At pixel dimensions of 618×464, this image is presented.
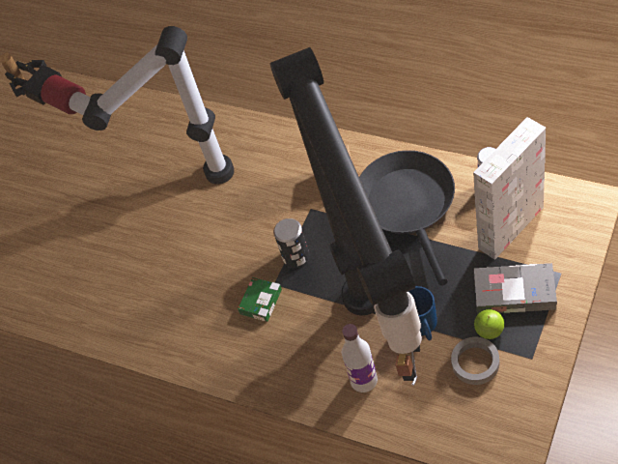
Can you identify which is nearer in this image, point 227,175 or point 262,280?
point 262,280

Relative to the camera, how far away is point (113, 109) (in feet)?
7.854

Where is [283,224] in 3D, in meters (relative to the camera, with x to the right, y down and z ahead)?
(-0.059, -0.017, 2.460)

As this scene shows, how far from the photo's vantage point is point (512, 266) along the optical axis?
7.865 ft

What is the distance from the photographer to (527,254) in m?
2.450

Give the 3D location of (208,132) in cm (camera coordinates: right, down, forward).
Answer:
(-24.0, -23.6, 254.1)

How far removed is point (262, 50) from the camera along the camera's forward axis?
13.618ft

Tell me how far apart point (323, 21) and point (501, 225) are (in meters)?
2.013

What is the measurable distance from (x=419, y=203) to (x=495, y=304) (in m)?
0.350

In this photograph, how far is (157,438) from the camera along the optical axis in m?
3.316

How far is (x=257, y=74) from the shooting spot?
408.5 centimetres

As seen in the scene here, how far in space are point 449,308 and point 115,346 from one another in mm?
782

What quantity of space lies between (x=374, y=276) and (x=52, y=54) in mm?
2879

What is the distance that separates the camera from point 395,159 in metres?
2.625

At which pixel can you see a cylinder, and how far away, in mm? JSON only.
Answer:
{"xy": [11, 65], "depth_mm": 2496}

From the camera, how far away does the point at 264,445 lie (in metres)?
3.245

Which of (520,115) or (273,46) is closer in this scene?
(520,115)

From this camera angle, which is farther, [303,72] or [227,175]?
[227,175]
